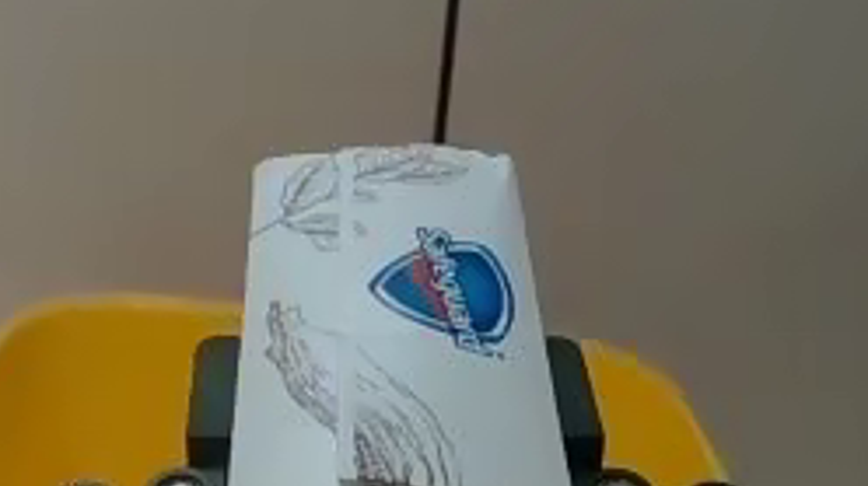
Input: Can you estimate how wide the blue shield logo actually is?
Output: 14 mm
